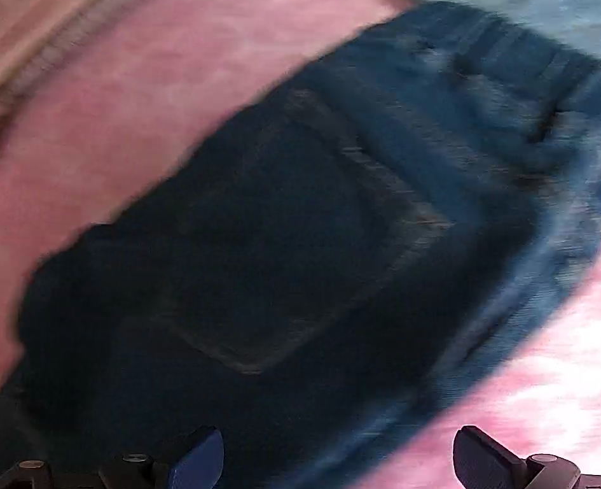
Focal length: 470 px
Q: What's the z-distance of the surface at (252, 20) from the camera, in mm? Number only.
A: 395
Q: What's the z-distance of the surface at (381, 20) from the camera, in mm? Number only.
A: 291
Q: What's the z-distance of the surface at (589, 86) from the camera, in mm? Number only.
A: 202
Q: What's the z-distance of the surface at (184, 109) from the camera, in mm? Number only.
A: 359
Q: What's the z-distance of the surface at (539, 119) from the camera, in mm? Number only.
A: 206
Q: What's the z-distance of the surface at (478, 464) from the camera, in mm? Number only.
A: 97
